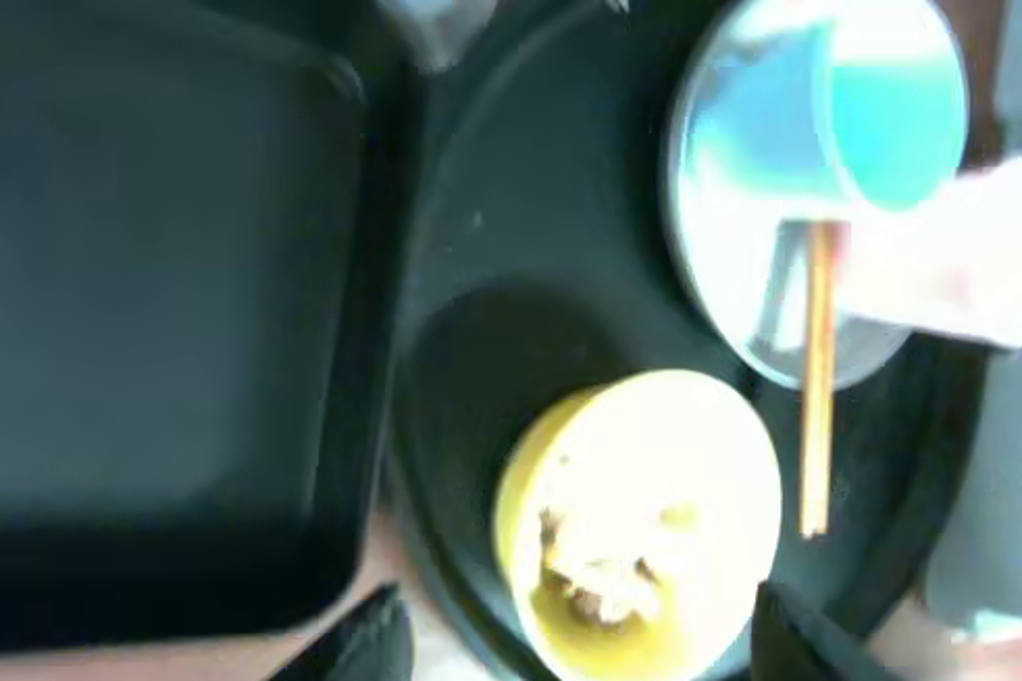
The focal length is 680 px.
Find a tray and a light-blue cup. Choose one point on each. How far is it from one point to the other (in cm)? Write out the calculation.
Tray: pixel (546, 311), depth ≈ 27.1 cm
Light-blue cup: pixel (823, 80), depth ≈ 21.7 cm
Gap in the image plane ≈ 11.6 cm
Depth gap = 27.1 - 21.7 = 5.4 cm
Distance = √(gap in the image plane² + depth gap²) = √(11.6² + 5.4²) = 12.8 cm
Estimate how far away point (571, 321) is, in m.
0.278
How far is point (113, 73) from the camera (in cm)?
19.2
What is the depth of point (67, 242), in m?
0.189
